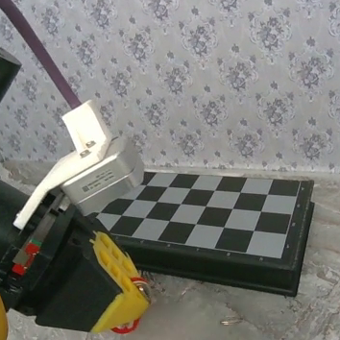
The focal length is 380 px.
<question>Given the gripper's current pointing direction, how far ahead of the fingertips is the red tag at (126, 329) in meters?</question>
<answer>0.124</answer>
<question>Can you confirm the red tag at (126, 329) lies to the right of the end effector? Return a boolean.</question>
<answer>False</answer>
